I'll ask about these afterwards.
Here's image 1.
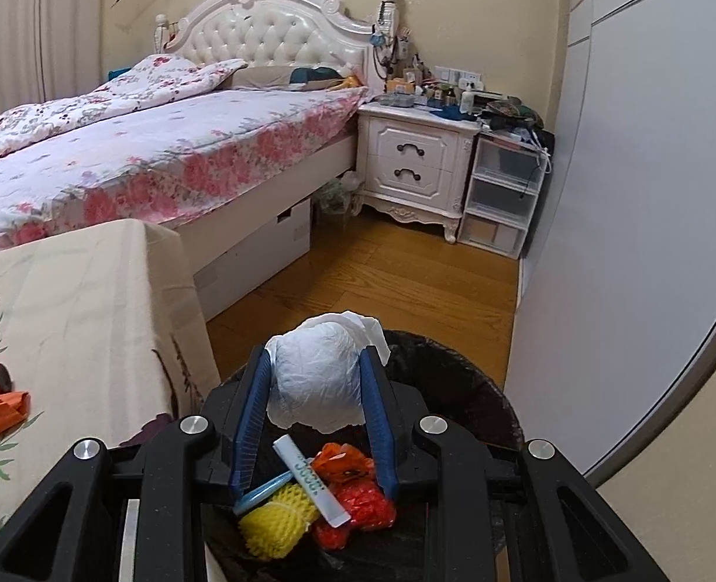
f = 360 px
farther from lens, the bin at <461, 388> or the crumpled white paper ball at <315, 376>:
the bin
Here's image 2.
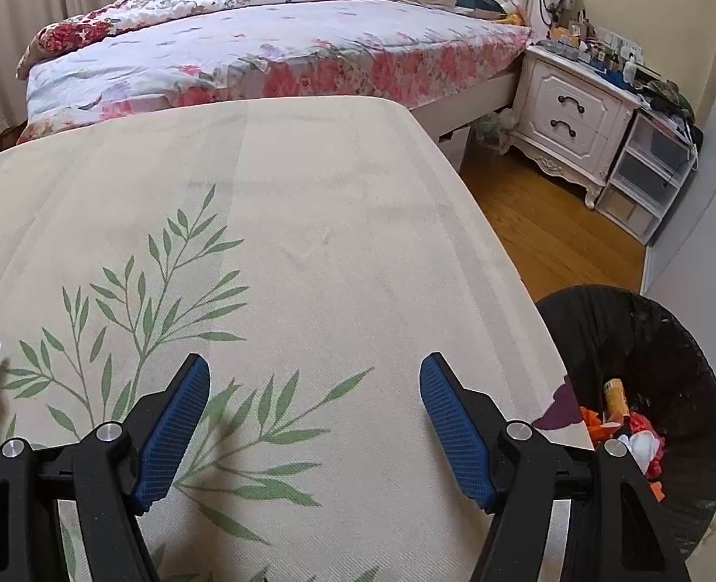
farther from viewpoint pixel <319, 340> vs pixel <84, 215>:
pixel <84, 215>
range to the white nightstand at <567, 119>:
121 cm
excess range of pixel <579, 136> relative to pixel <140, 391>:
109 cm
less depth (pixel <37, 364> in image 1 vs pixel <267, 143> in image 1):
pixel <37, 364> in image 1
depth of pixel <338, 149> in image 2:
25 cm
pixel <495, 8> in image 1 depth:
129 cm
